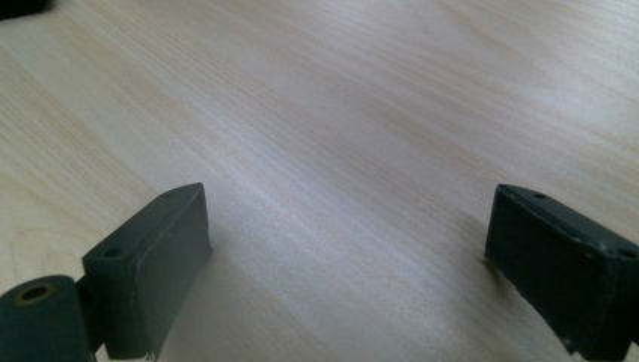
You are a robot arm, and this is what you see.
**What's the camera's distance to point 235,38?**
0.177 meters

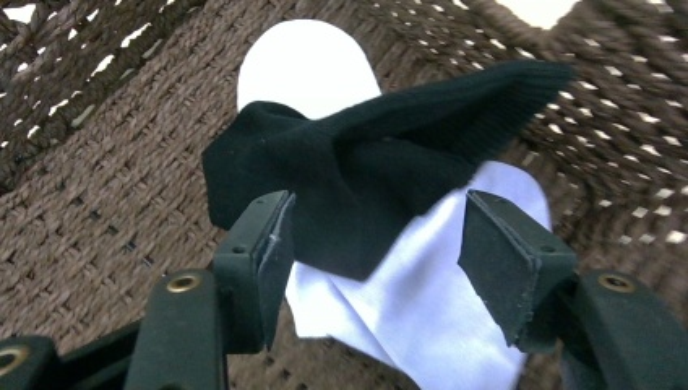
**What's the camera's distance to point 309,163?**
0.132 meters

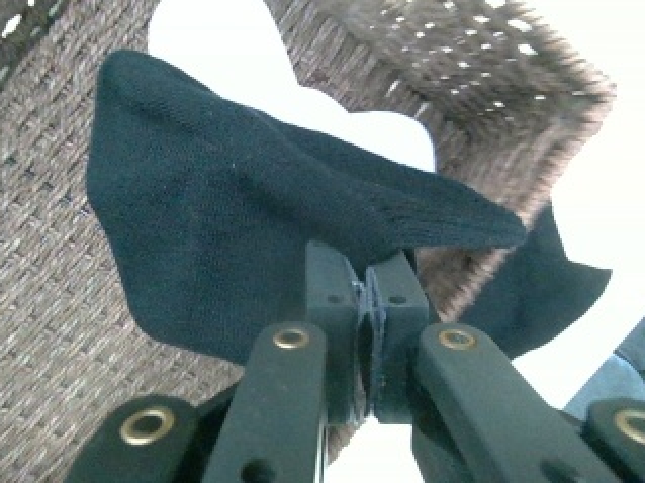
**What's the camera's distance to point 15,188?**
0.248 meters

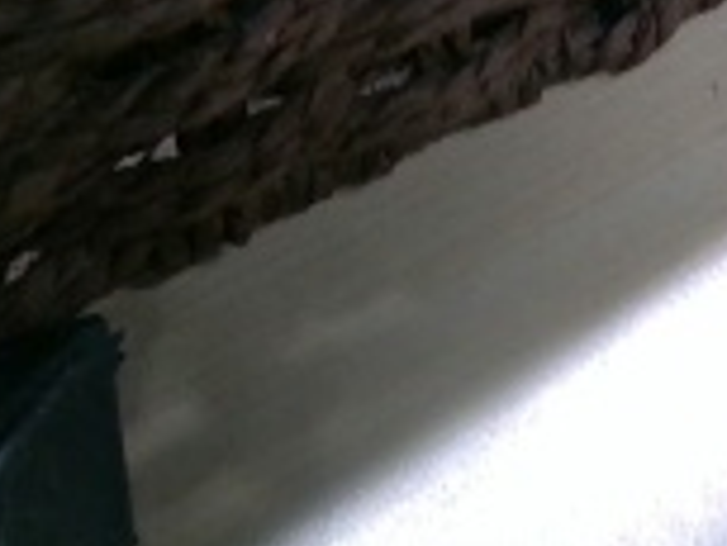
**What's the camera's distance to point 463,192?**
0.116 meters

